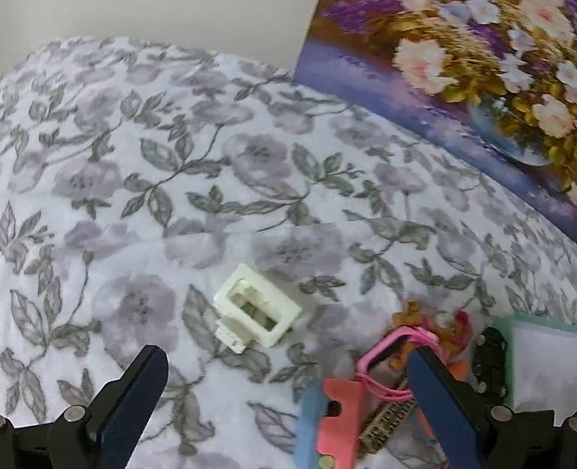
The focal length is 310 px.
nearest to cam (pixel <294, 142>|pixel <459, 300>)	pixel <459, 300>
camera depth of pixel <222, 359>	19.6 cm
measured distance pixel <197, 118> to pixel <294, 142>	11.0 cm
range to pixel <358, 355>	21.9 cm
